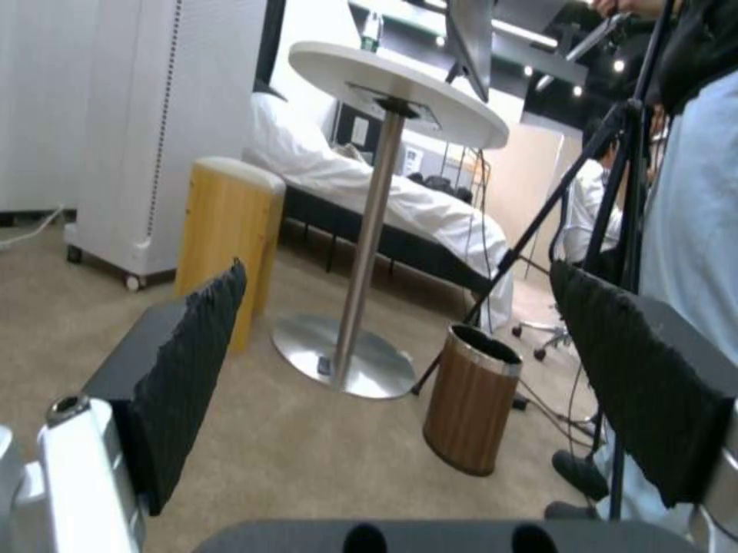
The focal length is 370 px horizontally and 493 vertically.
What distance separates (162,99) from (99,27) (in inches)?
10.17

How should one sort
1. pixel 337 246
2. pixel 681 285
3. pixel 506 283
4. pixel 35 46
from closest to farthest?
pixel 681 285 → pixel 35 46 → pixel 506 283 → pixel 337 246

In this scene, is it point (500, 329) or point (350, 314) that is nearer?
point (350, 314)

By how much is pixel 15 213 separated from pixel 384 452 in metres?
1.54

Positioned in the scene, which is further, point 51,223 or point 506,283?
point 506,283

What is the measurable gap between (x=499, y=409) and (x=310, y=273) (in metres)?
1.45

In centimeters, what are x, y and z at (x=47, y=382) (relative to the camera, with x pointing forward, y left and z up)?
(77.4, 67.8, -16.5)

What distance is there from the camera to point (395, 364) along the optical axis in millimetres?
1403

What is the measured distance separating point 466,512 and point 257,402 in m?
0.55

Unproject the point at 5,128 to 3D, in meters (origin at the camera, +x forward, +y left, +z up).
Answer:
(1.286, 1.268, 0.391)

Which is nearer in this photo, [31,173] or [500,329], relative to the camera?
[31,173]

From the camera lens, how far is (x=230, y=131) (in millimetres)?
1509

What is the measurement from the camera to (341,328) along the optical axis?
133.8cm

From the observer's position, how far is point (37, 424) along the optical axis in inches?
26.60

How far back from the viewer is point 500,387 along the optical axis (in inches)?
37.15

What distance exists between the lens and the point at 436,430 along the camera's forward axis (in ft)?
3.33

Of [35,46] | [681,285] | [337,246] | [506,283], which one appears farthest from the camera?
[337,246]

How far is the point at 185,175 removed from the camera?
132.6 centimetres

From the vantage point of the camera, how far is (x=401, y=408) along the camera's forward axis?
1.16 metres

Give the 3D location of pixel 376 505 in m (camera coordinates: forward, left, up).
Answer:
(0.781, -0.015, -0.361)

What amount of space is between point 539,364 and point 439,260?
2.406 ft

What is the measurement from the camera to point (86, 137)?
1208 mm

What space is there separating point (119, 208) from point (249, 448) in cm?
84.1
